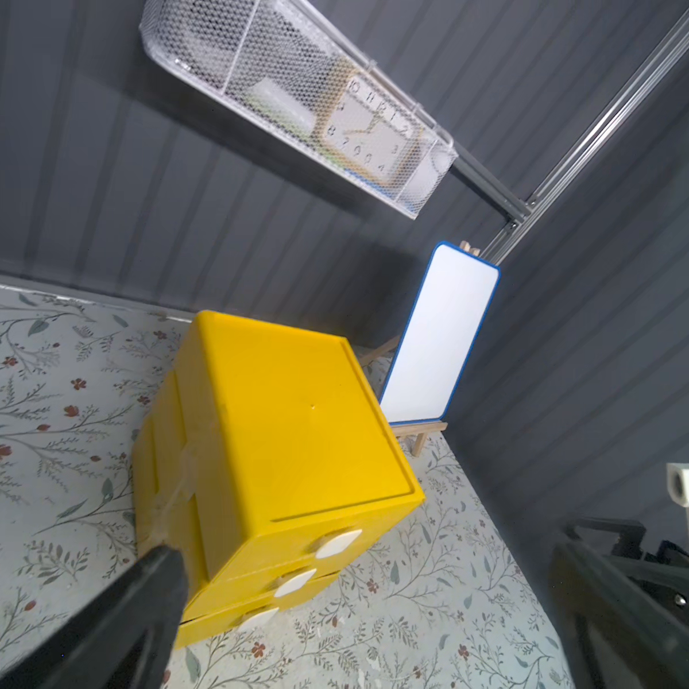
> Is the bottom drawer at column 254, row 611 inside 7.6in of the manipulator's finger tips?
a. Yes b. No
b
